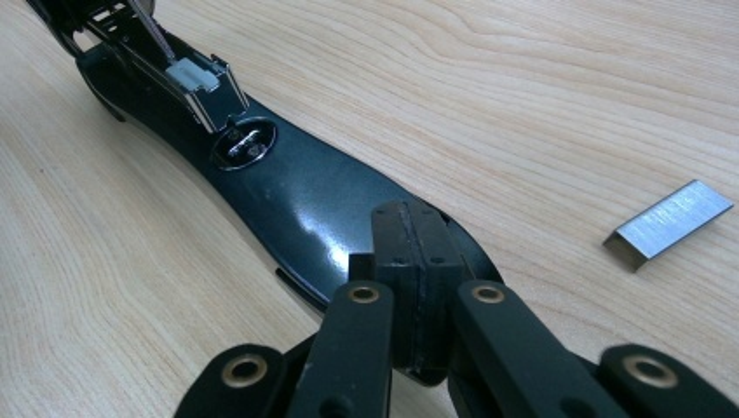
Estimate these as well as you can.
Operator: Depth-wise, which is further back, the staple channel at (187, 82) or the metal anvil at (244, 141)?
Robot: Probably the metal anvil.
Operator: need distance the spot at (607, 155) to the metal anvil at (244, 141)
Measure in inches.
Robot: Roughly 5.4 inches.
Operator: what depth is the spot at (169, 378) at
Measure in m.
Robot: It's about 0.117 metres away.
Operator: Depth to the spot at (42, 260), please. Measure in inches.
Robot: Roughly 5.9 inches from the viewpoint.
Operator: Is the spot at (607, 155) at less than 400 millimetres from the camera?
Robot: yes
